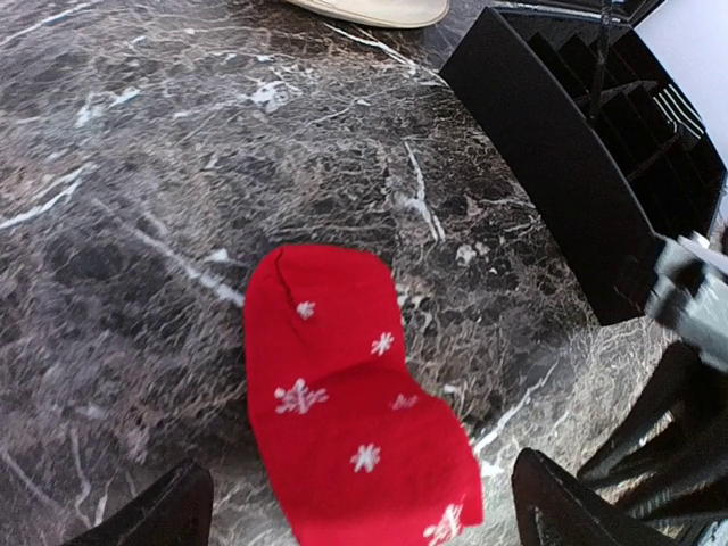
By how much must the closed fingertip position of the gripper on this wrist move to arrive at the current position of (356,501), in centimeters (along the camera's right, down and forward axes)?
(-0.1, 3.4, 4.1)

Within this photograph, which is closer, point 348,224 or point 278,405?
point 278,405

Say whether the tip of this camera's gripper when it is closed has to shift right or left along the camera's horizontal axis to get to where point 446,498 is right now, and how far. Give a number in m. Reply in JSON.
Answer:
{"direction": "right", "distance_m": 0.033}

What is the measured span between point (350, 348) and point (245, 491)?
0.086m

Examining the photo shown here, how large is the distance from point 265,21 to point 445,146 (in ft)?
0.541

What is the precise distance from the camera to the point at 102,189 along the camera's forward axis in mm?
176

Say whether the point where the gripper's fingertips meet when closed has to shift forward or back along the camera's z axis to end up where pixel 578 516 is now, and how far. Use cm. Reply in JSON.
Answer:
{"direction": "back", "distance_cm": 3.4}

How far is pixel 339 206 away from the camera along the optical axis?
0.713 feet

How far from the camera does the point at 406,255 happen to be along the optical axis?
222 mm

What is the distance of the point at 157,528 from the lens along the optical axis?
0.061 meters

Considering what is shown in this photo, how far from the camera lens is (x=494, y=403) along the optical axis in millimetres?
212

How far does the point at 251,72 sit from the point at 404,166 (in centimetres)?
11.9

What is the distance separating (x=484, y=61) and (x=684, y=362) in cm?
23.1

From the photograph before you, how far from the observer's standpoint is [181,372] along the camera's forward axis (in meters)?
0.166

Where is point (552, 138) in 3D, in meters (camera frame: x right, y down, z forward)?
(0.134, -0.093, 0.232)

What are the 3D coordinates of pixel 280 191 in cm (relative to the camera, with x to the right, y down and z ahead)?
(-4.1, -4.5, 20.9)

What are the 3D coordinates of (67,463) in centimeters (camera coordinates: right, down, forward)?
(-13.4, 8.8, 13.4)

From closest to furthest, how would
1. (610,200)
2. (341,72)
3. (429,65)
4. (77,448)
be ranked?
(77,448), (610,200), (341,72), (429,65)

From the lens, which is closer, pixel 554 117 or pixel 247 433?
pixel 247 433

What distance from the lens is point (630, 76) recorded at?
0.330 metres

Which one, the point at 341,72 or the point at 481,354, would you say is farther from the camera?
the point at 341,72

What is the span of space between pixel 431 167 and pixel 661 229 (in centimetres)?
20.9

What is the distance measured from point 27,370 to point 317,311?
0.494 ft

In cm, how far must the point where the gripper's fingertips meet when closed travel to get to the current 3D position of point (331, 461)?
5.7

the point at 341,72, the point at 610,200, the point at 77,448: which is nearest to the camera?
the point at 77,448

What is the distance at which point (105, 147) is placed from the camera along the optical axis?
18.3 cm

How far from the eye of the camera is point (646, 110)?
13.01 inches
